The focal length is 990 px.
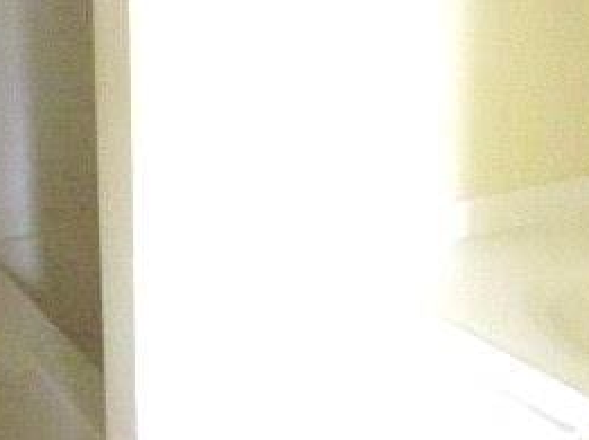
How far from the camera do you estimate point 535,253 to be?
66.3 inches

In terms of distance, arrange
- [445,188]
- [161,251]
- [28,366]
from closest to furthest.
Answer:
[161,251] < [445,188] < [28,366]

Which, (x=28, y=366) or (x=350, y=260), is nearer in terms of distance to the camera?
(x=350, y=260)

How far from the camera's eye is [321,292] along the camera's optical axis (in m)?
1.56

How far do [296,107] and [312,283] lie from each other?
0.91 ft

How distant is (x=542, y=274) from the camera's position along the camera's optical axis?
162 cm

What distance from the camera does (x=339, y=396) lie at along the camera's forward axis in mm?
1617

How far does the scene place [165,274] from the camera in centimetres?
140

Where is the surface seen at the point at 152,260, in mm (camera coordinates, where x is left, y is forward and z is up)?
(199, 1382, -57)

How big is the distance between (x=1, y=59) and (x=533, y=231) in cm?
164

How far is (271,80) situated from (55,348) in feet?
3.42

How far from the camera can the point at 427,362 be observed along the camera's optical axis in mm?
1526

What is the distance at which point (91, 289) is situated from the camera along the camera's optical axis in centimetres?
268

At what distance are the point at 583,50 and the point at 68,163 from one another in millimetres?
1682

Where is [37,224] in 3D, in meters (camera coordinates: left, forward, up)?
(0.78, 2.95, -0.02)

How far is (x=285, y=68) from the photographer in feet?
4.68

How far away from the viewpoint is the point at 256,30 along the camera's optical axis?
54.4 inches

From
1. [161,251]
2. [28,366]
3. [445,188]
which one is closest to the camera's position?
[161,251]

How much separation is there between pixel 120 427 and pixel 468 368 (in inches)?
20.2

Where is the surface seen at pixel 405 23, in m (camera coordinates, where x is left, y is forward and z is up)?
(-0.17, 1.54, 0.30)

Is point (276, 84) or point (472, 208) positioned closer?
point (276, 84)

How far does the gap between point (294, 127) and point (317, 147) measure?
2.2 inches
